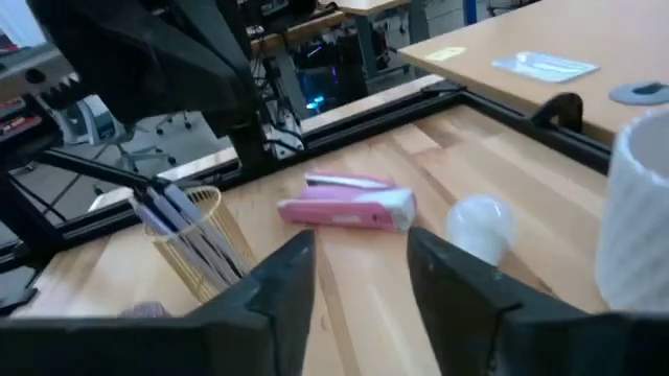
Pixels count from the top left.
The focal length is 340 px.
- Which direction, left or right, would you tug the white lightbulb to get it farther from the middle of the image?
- Right
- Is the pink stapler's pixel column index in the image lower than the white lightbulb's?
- Yes
